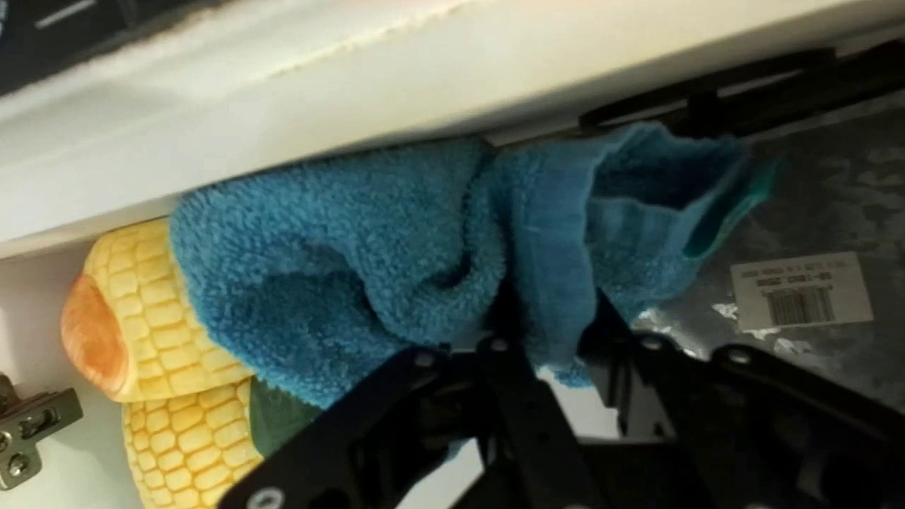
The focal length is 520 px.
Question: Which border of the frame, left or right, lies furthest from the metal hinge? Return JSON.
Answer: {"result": "right"}

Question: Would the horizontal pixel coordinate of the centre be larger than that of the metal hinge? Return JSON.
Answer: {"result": "yes"}

